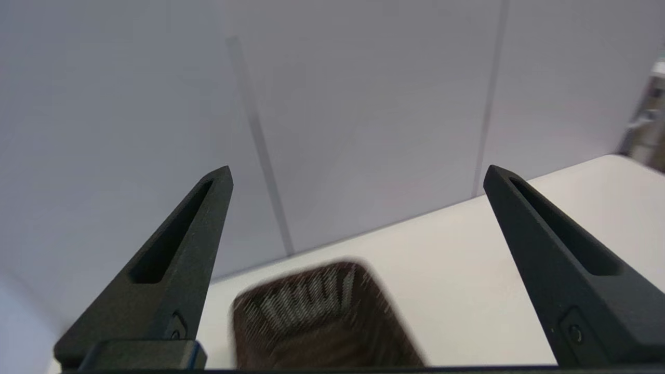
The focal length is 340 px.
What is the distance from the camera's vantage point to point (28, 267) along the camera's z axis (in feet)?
1.60

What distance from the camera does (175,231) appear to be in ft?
0.29

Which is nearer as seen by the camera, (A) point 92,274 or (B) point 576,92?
(A) point 92,274

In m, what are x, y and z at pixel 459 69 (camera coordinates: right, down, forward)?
(0.197, -0.198, 0.540)

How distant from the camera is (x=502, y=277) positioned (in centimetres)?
55.9

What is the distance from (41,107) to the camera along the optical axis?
389mm

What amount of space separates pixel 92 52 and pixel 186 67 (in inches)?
3.87

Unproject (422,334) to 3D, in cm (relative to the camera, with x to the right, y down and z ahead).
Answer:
(12.6, 21.3, 49.7)

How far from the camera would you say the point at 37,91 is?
37.9cm

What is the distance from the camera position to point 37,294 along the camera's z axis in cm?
51.5

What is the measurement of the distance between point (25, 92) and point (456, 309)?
634 millimetres

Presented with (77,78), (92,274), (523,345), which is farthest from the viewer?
(92,274)

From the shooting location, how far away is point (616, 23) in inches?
23.45

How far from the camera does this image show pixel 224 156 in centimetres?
49.3

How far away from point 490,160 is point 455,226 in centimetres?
15.6

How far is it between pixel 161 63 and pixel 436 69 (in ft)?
1.28

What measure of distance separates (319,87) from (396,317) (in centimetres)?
32.8

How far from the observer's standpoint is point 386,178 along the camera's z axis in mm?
616

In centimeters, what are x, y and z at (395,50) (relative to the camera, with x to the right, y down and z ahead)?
(8.5, -20.6, 48.8)

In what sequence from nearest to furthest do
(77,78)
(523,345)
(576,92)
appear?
(77,78) → (523,345) → (576,92)

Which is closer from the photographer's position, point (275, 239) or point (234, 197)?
point (234, 197)

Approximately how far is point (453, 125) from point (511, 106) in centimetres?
12.6

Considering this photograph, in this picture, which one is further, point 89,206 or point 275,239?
point 275,239
